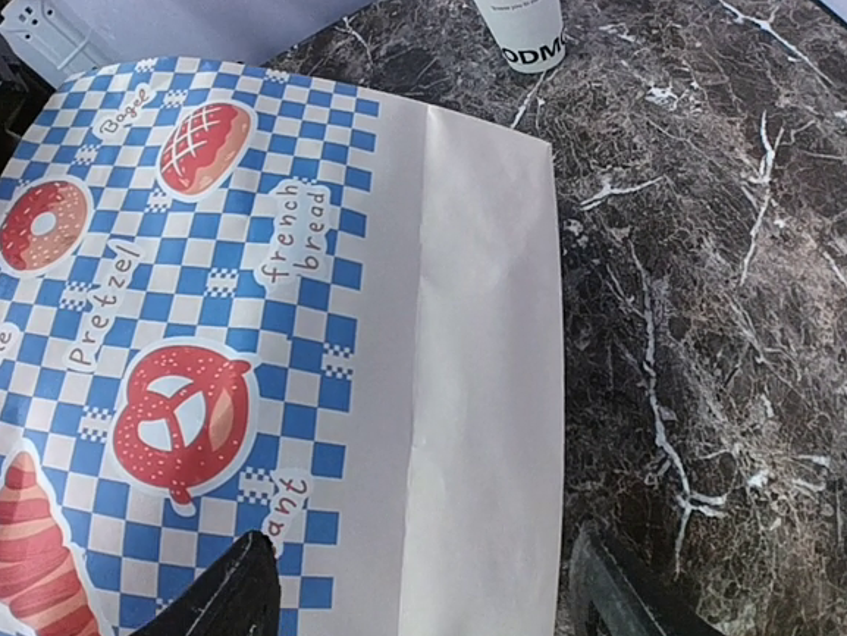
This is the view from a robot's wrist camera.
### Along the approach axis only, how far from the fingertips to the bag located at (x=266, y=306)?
0.095 meters

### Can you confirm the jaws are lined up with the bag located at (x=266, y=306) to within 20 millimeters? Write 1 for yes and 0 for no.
0

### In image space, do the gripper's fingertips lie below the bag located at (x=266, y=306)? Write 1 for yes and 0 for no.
1

